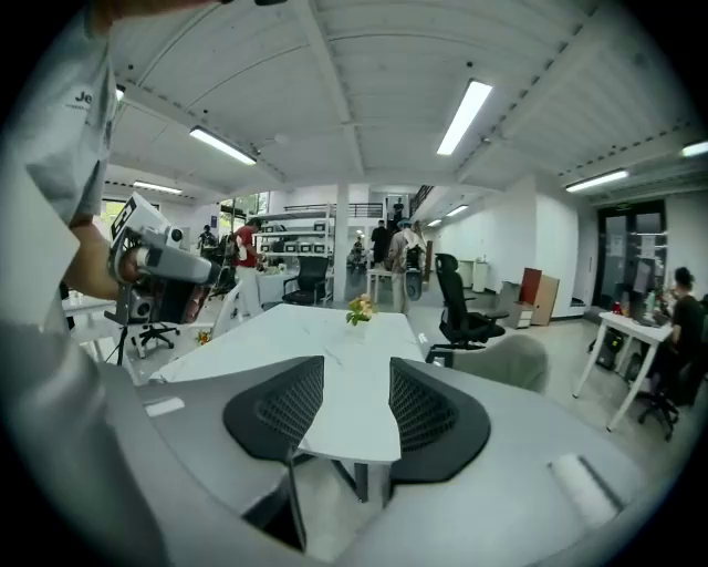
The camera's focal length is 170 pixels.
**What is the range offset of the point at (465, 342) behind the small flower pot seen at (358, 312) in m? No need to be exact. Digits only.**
0.9

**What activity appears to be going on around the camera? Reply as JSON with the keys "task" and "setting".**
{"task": "someone holding a handheld gripper device beside a table, possibly to record or demonstrate handling objects", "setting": "open indoor workspace"}

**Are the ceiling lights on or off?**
They are on.

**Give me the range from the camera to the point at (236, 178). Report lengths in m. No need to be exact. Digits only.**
3.4

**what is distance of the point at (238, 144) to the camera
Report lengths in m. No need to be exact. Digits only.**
2.1

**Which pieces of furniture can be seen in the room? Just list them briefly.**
Tables, office chairs, shelves, cabinets

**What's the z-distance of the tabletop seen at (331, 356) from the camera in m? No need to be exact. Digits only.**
0.5

